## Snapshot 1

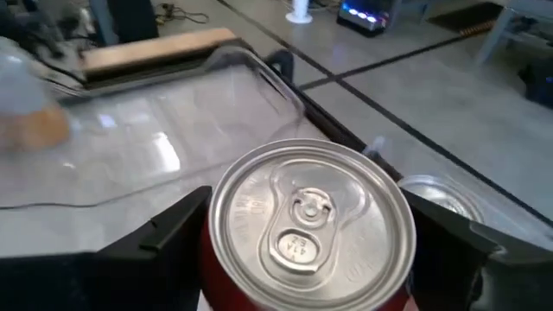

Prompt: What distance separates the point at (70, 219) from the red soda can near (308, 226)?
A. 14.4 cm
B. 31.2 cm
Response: B

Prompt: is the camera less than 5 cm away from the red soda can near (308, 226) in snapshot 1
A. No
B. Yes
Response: A

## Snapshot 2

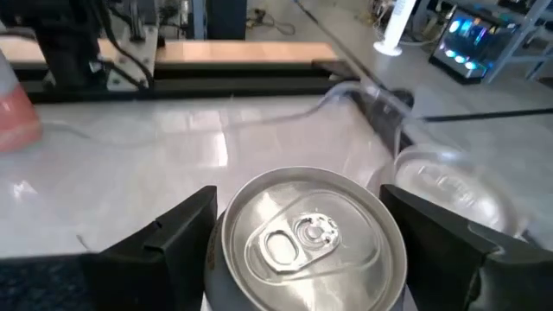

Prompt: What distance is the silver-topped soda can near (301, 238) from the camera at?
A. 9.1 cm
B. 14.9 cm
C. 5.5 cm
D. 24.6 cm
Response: A

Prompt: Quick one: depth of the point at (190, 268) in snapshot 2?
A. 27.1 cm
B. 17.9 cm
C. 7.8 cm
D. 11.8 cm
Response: C

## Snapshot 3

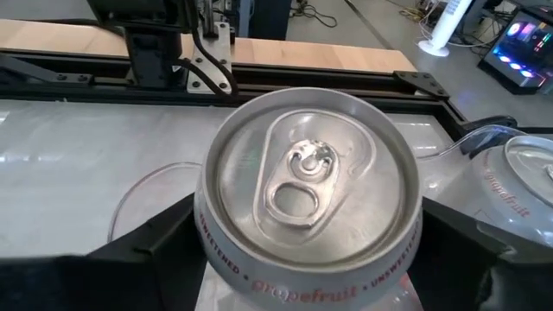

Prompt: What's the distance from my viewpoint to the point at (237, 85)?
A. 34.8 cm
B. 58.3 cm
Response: A

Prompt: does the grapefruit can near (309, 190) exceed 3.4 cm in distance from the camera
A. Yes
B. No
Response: A

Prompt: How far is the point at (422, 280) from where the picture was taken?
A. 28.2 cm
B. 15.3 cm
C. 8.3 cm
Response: C

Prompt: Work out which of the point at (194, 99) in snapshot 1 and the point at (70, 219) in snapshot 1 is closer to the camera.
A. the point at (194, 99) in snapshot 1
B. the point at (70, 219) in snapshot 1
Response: B

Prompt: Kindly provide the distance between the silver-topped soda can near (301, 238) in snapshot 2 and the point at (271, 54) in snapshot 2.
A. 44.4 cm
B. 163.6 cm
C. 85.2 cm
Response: A

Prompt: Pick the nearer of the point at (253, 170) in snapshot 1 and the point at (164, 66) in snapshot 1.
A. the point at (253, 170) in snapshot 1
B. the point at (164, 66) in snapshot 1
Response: A

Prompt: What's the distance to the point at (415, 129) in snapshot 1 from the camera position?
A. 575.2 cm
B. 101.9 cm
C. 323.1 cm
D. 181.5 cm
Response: D

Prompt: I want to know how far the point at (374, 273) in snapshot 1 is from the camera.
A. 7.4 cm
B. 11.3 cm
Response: A

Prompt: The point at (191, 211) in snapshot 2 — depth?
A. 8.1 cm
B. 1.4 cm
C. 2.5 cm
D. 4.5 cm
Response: A

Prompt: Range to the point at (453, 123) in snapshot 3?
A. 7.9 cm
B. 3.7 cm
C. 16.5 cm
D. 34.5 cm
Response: D

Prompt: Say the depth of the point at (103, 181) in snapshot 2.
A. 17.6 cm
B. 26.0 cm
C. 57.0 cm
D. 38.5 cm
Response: B

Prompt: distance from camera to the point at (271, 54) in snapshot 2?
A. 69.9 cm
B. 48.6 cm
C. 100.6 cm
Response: B

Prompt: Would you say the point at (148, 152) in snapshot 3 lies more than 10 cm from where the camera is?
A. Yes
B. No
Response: A

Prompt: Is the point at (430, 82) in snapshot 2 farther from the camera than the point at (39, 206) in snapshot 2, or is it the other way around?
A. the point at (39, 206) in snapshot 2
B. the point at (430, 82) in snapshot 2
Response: B

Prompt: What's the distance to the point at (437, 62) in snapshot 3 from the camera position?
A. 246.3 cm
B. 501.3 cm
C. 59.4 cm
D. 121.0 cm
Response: A

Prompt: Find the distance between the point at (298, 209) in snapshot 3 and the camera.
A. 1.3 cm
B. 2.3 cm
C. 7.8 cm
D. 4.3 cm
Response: C

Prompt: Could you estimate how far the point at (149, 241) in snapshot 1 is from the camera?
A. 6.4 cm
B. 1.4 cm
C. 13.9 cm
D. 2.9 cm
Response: A

